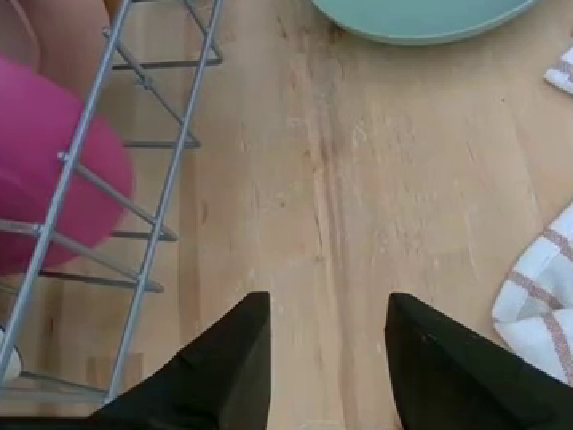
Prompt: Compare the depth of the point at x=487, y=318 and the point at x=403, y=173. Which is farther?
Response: the point at x=403, y=173

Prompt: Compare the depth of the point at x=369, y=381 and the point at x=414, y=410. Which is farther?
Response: the point at x=369, y=381

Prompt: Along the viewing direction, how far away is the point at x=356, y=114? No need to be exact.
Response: about 15 inches

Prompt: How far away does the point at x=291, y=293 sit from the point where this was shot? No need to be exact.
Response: about 13 inches

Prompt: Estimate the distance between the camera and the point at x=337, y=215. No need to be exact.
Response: about 14 inches

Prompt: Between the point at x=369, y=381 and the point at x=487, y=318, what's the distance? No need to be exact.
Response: about 3 inches

